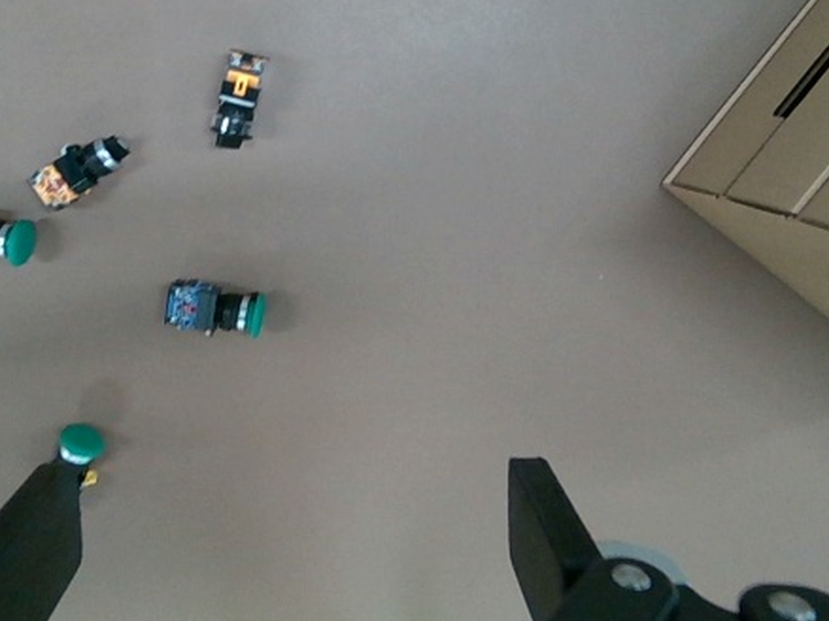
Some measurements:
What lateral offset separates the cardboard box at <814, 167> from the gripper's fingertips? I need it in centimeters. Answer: right 30.8
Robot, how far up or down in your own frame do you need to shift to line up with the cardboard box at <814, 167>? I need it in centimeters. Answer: up 5.1
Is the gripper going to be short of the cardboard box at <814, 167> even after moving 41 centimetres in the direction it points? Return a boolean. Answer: False
